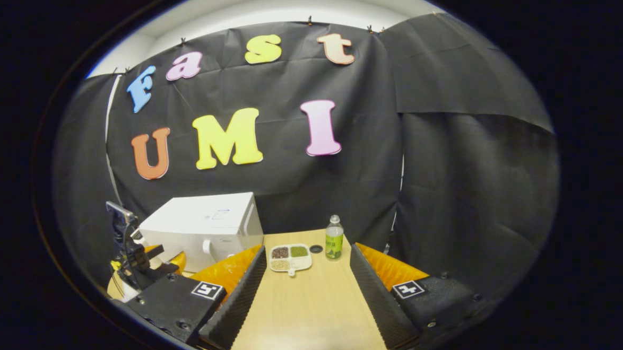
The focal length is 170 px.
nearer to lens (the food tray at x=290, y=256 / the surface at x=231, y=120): The food tray at x=290, y=256
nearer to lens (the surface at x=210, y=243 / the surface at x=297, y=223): The surface at x=210, y=243
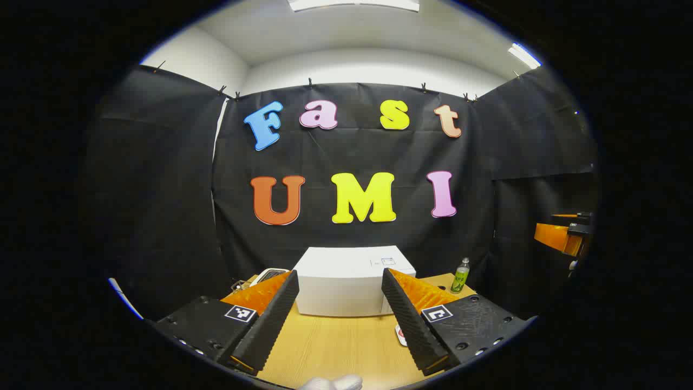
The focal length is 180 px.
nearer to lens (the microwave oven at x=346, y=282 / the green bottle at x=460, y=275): The microwave oven
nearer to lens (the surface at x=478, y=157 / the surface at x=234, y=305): The surface at x=234, y=305
